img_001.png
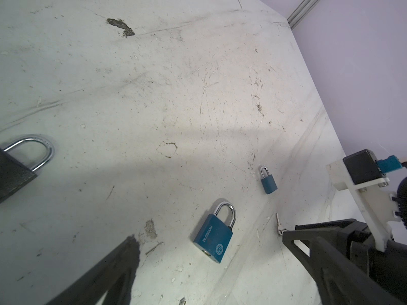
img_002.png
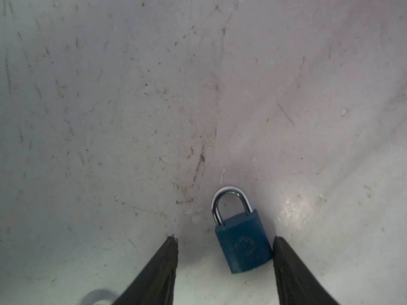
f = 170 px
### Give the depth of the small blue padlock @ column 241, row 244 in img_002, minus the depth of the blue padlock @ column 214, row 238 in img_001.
-101 millimeters

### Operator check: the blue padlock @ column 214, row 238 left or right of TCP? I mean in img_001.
Left

